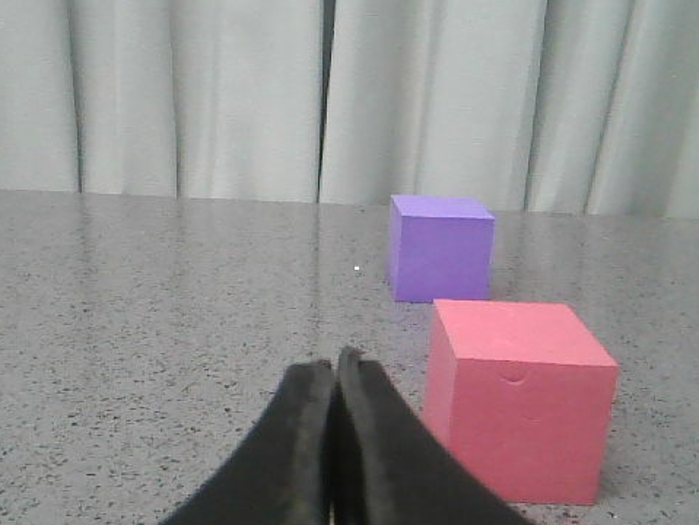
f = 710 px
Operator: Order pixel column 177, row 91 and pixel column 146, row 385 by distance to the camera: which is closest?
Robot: pixel column 146, row 385
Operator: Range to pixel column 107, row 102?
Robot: about 27.7 in
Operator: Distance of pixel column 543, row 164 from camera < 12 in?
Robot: no
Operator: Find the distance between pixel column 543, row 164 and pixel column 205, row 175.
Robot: about 13.6 in
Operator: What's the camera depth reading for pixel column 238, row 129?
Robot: about 28.1 in
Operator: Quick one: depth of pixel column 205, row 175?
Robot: about 28.8 in
